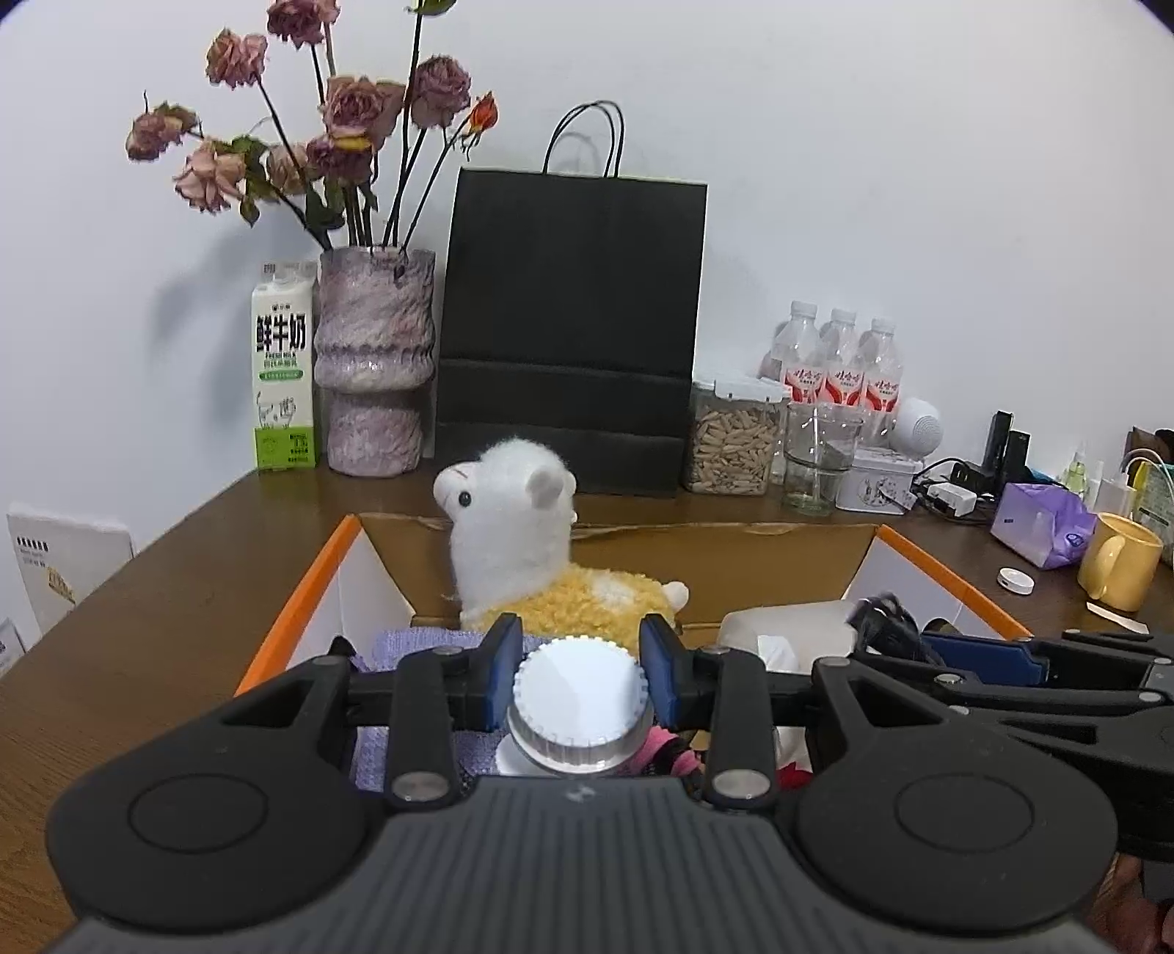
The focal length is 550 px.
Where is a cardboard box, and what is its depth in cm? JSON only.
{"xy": [734, 569], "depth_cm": 32.1}
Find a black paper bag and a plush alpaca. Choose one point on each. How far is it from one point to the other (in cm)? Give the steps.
Black paper bag: at (573, 331), depth ~ 52.6 cm
Plush alpaca: at (529, 558), depth ~ 23.9 cm
Gap in the image plane ~ 18.8 cm
Depth gap = 52.6 - 23.9 = 28.7 cm
Straight-line distance = sqrt(gap in the image plane**2 + depth gap**2) = sqrt(18.8**2 + 28.7**2) = 34.3 cm
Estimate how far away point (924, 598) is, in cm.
27.4
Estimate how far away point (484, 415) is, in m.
0.545
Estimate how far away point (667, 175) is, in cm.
57.3
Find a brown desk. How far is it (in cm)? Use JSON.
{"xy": [184, 558], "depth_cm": 34.5}
